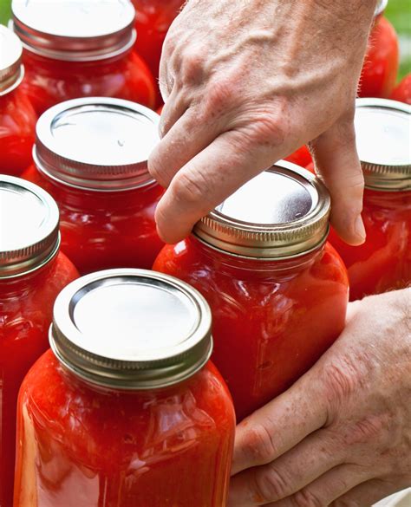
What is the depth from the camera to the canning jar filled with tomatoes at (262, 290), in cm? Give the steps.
Edge pixels: (159, 271), (309, 172)
True size across the line of sight ≈ 8.3 cm
Apparent size = √((309 - 159)² + (271 - 172)²) = 180 px
Focal length ≈ 1590 px
Depth = focal length × true size / apparent size = 1590 × 8.3 / 180 = 73.3 cm
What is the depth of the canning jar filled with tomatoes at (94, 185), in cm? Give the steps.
Edge pixels: (86, 97), (86, 273)
True size across the line of sight ≈ 8.8 cm
Apparent size = 273 - 97 = 176 px
Depth = focal length × true size / apparent size = 1590 × 8.8 / 176 = 79.5 cm
